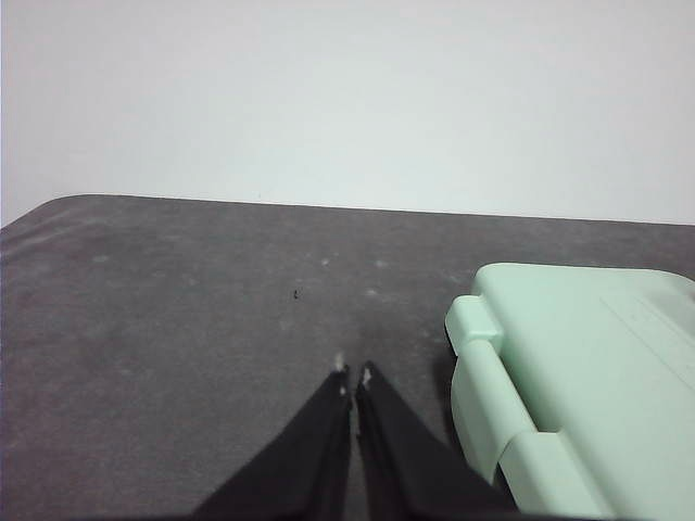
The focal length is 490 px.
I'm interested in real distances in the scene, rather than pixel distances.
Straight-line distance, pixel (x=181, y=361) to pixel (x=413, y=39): 0.491m.
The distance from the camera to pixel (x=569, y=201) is 0.750m.
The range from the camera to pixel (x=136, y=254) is 0.535m.
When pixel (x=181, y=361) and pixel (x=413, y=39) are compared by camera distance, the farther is pixel (x=413, y=39).
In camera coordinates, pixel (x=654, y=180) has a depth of 0.742m.
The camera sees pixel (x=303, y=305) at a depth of 0.460m.
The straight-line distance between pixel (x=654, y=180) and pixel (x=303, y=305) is 0.593m.
